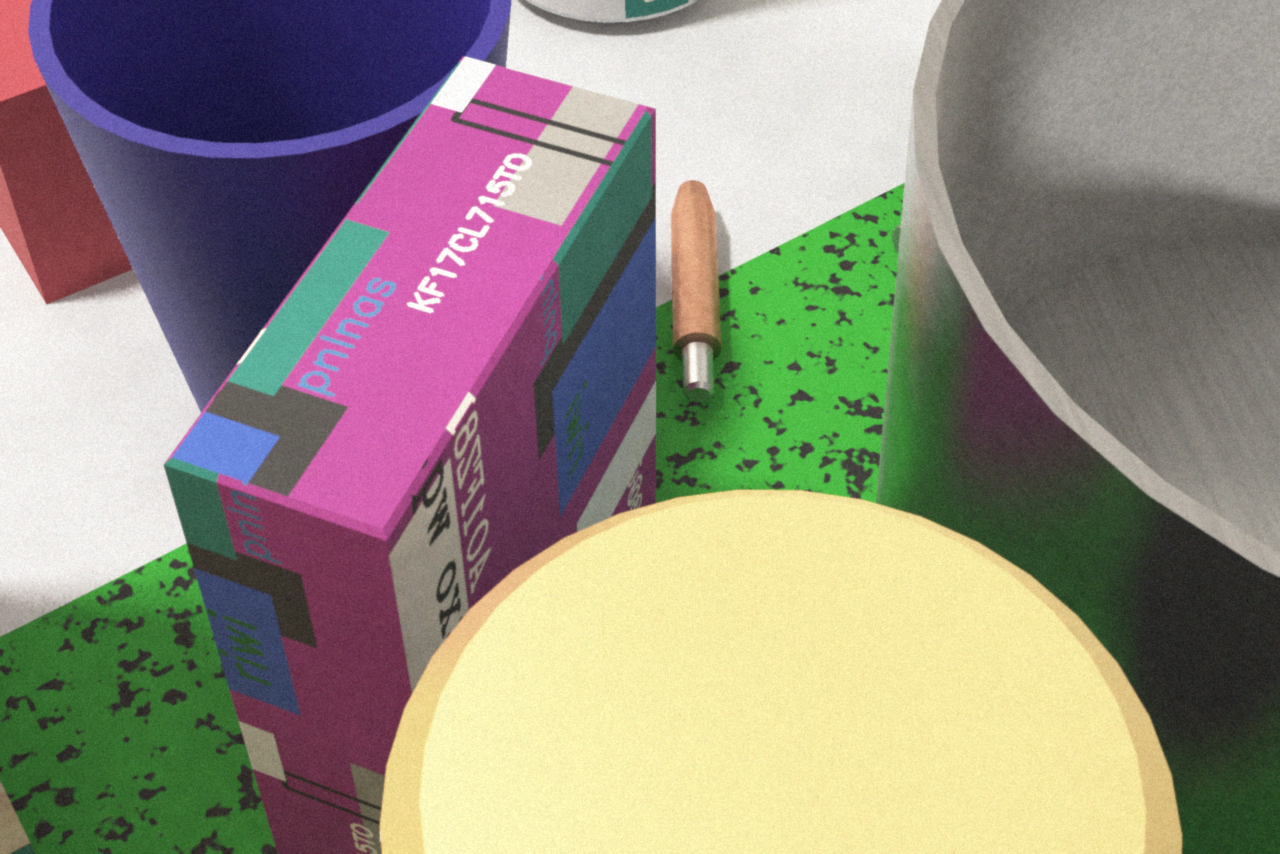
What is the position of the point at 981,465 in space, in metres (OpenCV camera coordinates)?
(0.043, 0.005, 0.257)

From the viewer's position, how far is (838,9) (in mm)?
435

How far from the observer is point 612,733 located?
188 mm

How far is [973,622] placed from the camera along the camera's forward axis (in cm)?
19.6

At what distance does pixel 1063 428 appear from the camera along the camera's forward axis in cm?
23.3

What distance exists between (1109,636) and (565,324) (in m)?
0.078

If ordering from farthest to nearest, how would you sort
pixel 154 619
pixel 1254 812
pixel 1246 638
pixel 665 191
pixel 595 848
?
pixel 665 191 > pixel 154 619 > pixel 1254 812 > pixel 1246 638 > pixel 595 848

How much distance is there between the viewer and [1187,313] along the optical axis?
1.208 ft

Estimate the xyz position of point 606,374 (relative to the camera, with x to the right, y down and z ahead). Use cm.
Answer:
(-0.5, -0.7, 28.4)

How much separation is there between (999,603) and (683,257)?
0.184m

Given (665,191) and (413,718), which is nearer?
(413,718)

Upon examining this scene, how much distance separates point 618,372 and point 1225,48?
131 mm

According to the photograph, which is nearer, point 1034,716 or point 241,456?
point 1034,716

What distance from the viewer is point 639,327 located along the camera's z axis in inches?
11.52

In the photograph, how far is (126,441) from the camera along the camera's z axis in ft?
1.173

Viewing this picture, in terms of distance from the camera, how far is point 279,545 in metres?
0.232

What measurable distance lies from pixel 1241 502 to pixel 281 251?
0.541 ft

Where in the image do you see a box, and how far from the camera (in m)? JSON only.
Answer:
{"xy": [423, 426], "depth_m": 0.232}
